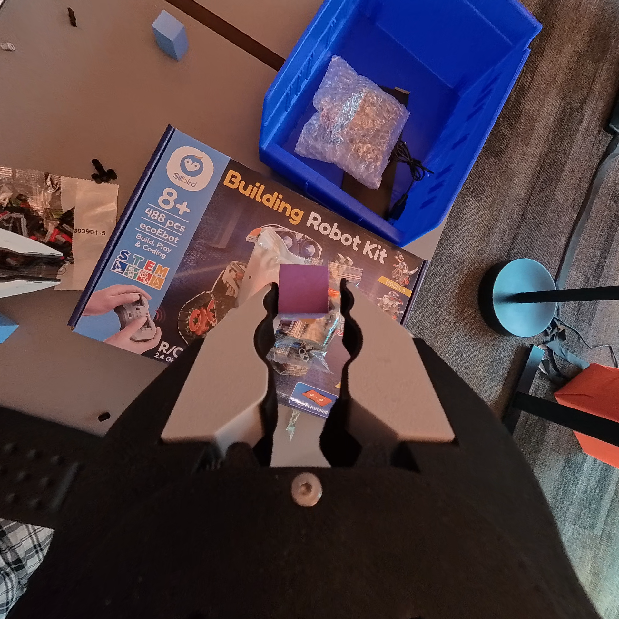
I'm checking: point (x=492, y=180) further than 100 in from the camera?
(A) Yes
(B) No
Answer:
(B) No
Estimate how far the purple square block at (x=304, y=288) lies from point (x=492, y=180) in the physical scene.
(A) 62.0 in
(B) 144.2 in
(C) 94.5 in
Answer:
(A) 62.0 in
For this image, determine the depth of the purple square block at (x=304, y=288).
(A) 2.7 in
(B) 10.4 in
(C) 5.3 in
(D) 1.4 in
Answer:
(C) 5.3 in
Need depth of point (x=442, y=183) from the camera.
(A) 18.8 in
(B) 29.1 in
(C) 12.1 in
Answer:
(C) 12.1 in
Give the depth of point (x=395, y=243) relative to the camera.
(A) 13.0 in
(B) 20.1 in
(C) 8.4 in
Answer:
(A) 13.0 in
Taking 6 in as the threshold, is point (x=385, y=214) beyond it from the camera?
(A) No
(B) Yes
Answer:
(B) Yes
